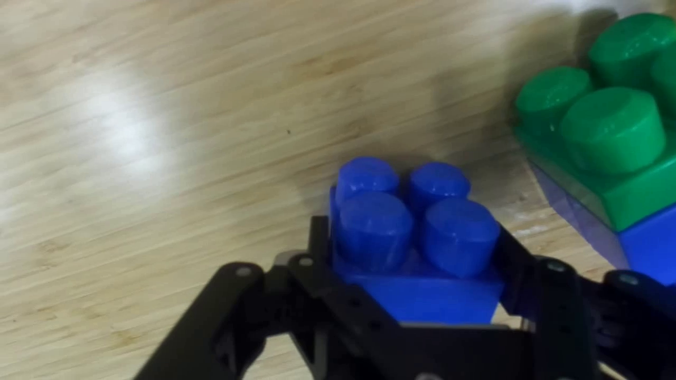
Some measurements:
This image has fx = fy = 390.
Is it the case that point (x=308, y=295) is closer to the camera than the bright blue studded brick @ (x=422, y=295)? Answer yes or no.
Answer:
yes
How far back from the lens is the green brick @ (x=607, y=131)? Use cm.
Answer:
12.6 cm
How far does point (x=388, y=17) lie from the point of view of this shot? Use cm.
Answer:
15.2 cm
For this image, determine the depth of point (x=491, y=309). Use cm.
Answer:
14.0 cm
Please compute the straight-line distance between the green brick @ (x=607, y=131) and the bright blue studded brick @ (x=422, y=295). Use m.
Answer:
0.081 m
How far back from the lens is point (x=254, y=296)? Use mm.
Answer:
107 mm
